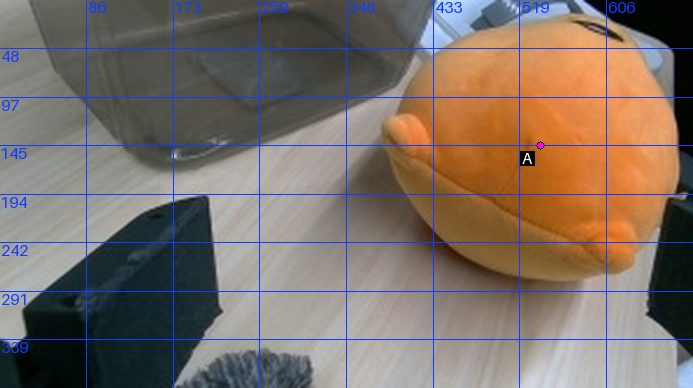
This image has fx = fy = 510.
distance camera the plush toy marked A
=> 18.9 centimeters from the camera.
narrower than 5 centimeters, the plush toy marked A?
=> no
